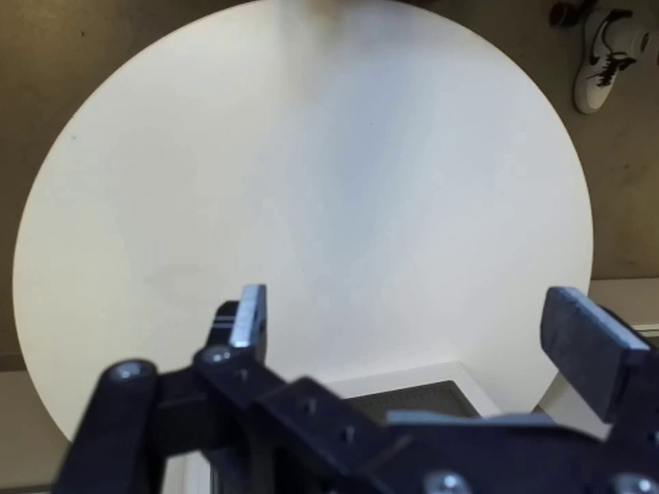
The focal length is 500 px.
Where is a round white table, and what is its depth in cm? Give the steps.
Location: (307, 205)
Opposite edges: (19, 228), (588, 194)
Apparent size = √((588 − 19)² + (228 − 194)²) = 570 px
Real size ≈ 84.1 cm
Distance = focal length × real size ÷ apparent size = 500 × 84.1 ÷ 570 = 73.8 cm
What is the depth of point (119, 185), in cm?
69.0
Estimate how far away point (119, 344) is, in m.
0.77
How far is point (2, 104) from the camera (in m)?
1.30
